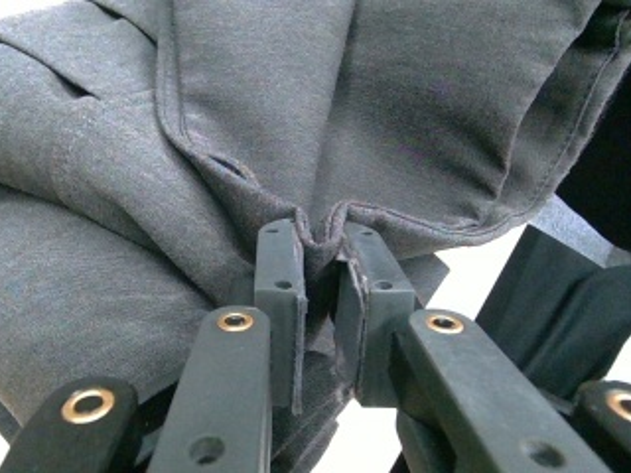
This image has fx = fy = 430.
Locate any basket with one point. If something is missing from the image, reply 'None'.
None
Give the pixel coordinates of any garment. If something is missing from the image, reply 'None'.
(x=107, y=198)
What's the depth of pixel (x=12, y=215) in this frame?
about 0.138 meters
